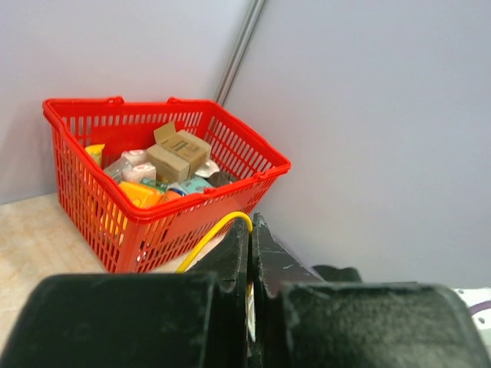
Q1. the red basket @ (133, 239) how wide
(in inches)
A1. 18.6 in

